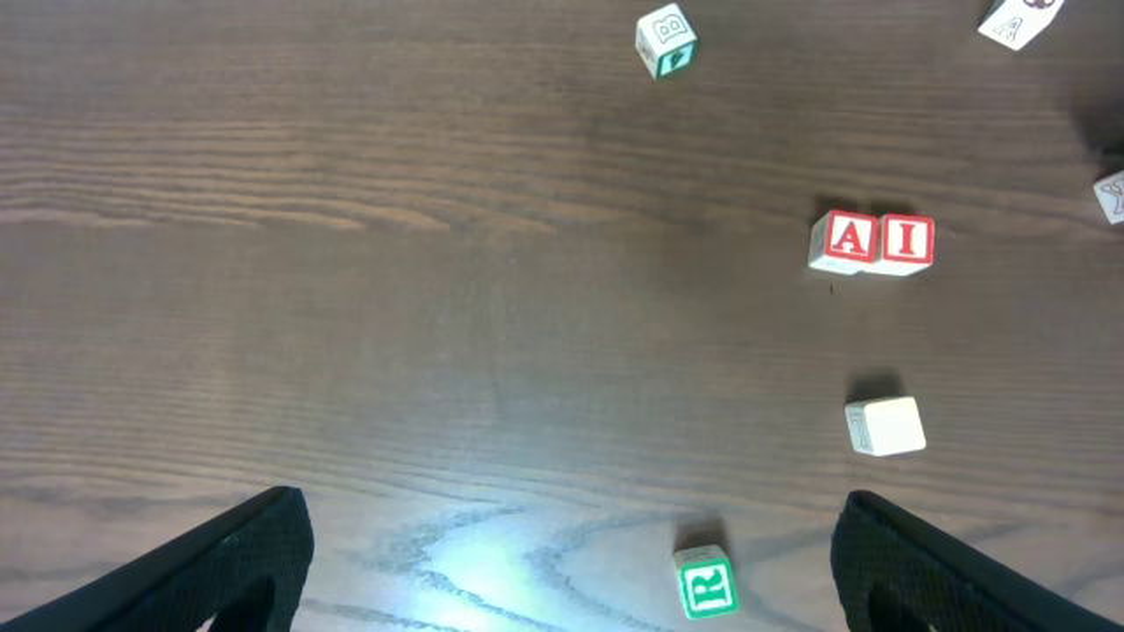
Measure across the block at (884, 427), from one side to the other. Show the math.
Real span ≈ 3.2 cm
Opposite edges: (880, 398), (889, 454)
Apparent span = √((889 - 880)² + (454 - 398)²) = 57 px
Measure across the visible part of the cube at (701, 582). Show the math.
Real span ≈ 2.9 cm
Opposite edges: (680, 586), (732, 577)
Apparent span = √((732 - 680)² + (586 - 577)²) = 53 px
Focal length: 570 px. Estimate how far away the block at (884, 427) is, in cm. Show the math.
Distance from the camera = focal length · real span / apparent span = 570 · 3.2 / 57 = 32.0 cm
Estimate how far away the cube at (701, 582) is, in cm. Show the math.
Distance from the camera = focal length · real span / apparent span = 570 · 2.9 / 53 = 31.2 cm
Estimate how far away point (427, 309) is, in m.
0.386
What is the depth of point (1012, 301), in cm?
36.3
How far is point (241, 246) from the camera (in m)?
0.401
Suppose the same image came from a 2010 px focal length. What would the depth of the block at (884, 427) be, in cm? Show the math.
Distance from the camera = focal length · real span / apparent span = 2010 · 3.2 / 57 = 112.8 cm
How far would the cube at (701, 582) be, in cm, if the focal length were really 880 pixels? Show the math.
Distance from the camera = focal length · real span / apparent span = 880 · 2.9 / 53 = 48.2 cm
